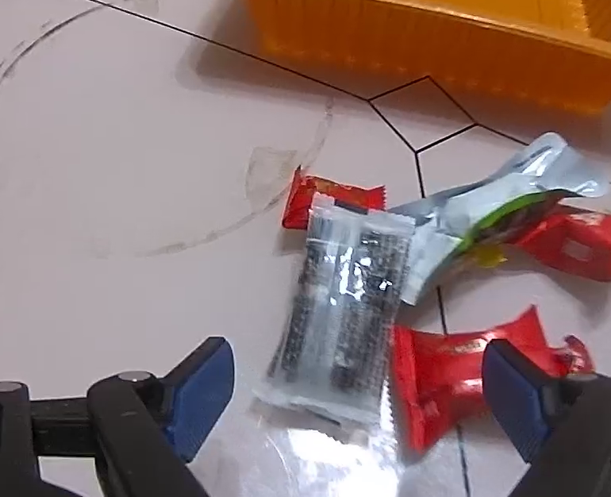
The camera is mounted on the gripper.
Input: what is distance between point (309, 383) and point (182, 159)
a: 20.5 centimeters
b: 9.8 centimeters
c: 14.2 centimeters
d: 6.8 centimeters
Output: c
Input: How far away does point (309, 383) sit from the point where this was shot?
a: 41.5 centimeters
b: 21.7 centimeters
c: 79.3 centimeters
Output: b
Input: Work out how far point (182, 159) is from the camera's viewpoint.
a: 30.0 centimeters
b: 51.9 centimeters
c: 90.0 centimeters
Output: a
Input: Say whether point (192, 194) is located less than 39 centimeters from the camera that shot this.
a: Yes
b: No
Output: a
Input: I want the one farther from the camera, point (321, 40) or point (494, 201).
a: point (321, 40)
b: point (494, 201)
Output: a
Input: Check: point (160, 184) nearer than 19 centimeters to camera?
a: Yes
b: No
Output: b
Input: depth from camera for point (149, 242)
a: 27.3 centimeters
b: 51.0 centimeters
Output: a
